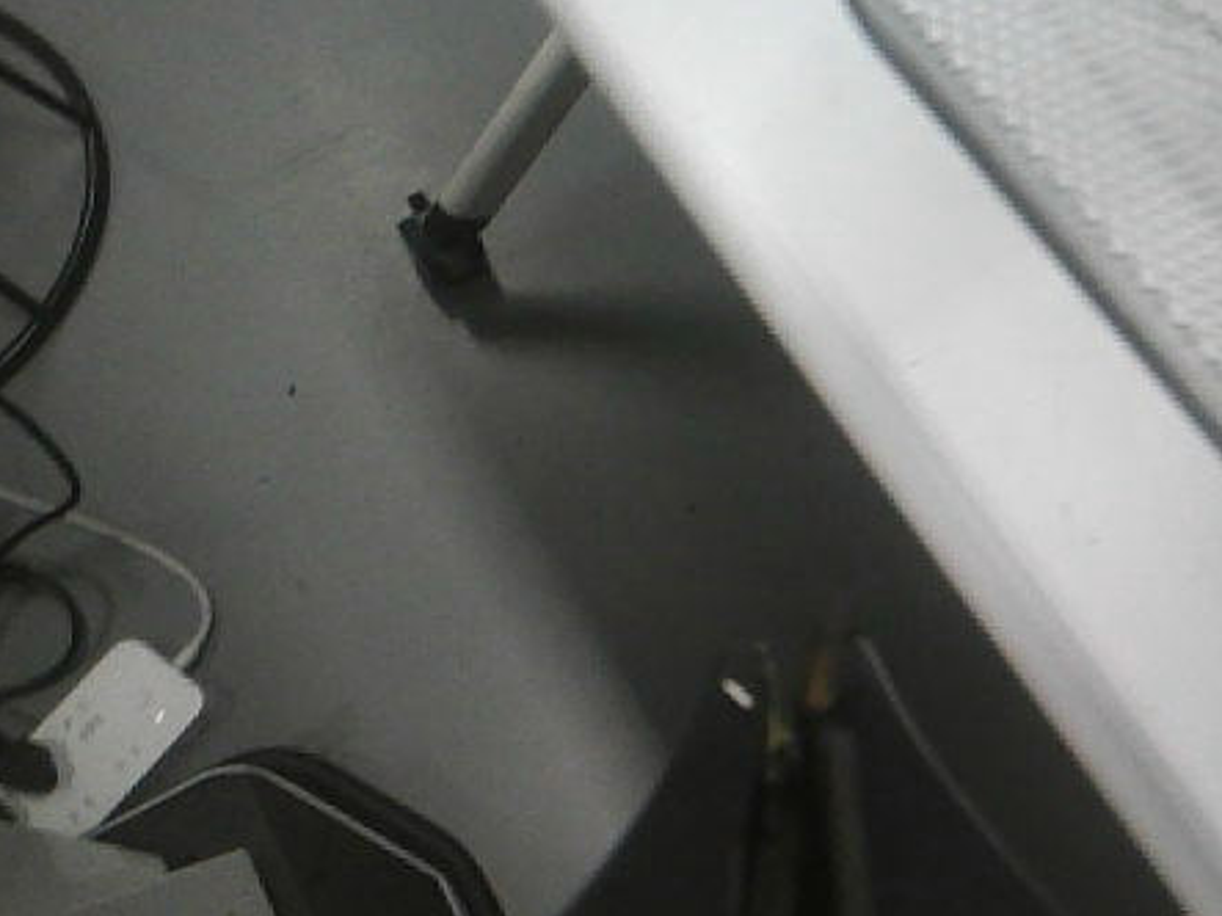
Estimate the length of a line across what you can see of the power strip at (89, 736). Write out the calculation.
Real span ~ 7.8 cm
Edge pixels: (56, 706), (138, 780)
Span in pixels = sqrt((138 - 56)**2 + (780 - 706)**2) = 110 px
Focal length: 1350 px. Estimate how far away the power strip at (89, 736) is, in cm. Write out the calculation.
Depth = focal length * real span / span in pixels = 1350 * 7.8 / 110 = 95.7 cm
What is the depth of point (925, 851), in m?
0.080
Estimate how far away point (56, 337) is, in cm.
103.2
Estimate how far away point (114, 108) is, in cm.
110.5
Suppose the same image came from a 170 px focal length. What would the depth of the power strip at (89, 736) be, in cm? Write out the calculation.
Depth = focal length * real span / span in pixels = 170 * 7.8 / 110 = 12.1 cm
